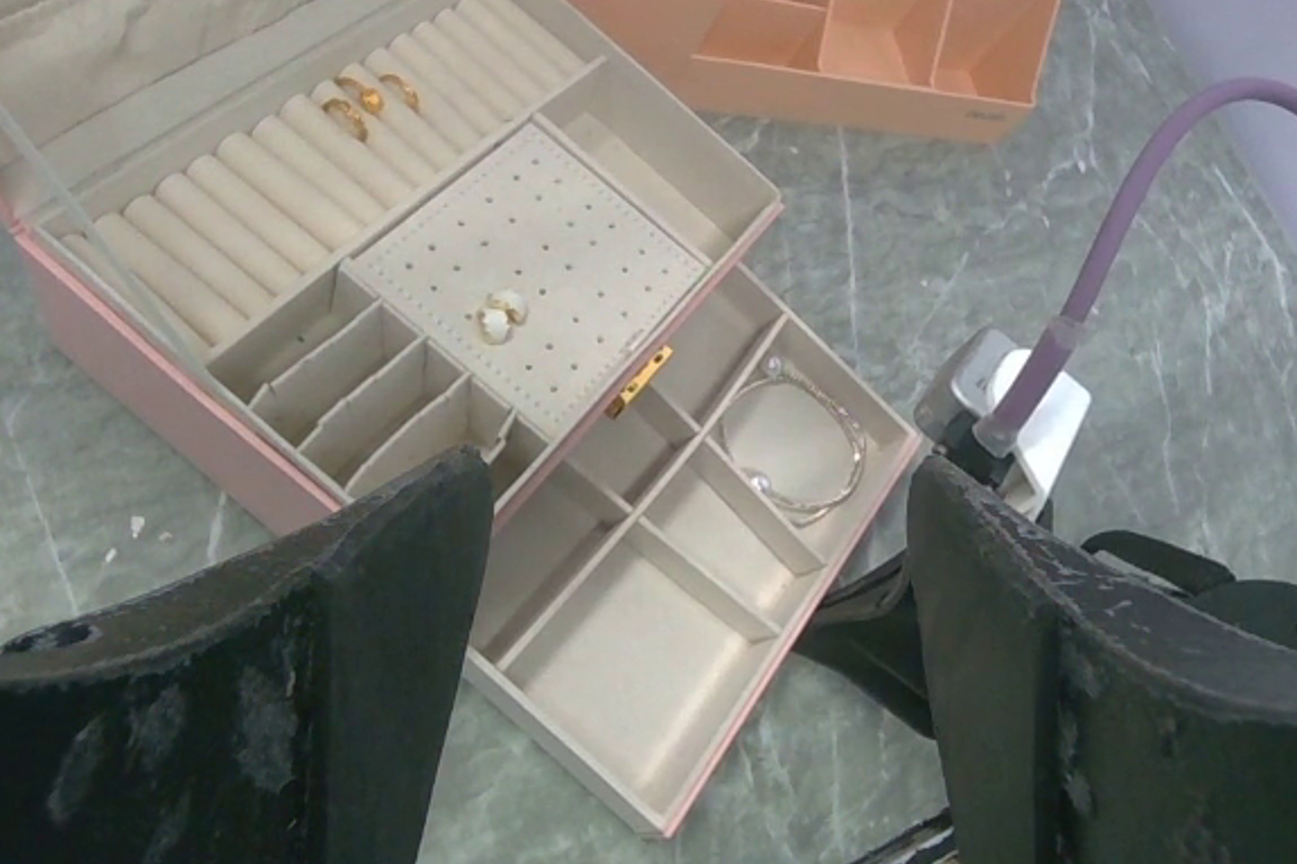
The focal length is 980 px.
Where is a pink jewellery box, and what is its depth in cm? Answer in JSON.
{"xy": [384, 224], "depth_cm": 34.9}
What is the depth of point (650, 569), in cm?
41.9
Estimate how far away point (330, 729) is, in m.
0.091
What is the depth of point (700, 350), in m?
0.477
